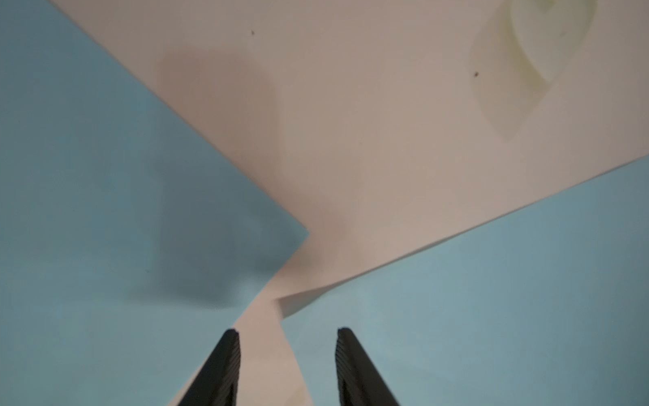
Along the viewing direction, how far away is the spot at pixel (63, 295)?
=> 9.3 centimetres.
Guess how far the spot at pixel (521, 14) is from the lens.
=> 10.8 centimetres.
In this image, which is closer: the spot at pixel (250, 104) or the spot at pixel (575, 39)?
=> The spot at pixel (250, 104).
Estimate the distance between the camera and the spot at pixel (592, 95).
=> 12.1 centimetres.
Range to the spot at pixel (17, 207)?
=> 8.4 centimetres.
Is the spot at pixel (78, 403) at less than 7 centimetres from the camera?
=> No.
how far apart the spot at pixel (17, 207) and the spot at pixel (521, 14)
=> 19.5 centimetres.
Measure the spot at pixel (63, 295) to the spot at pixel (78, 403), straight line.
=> 4.5 centimetres.
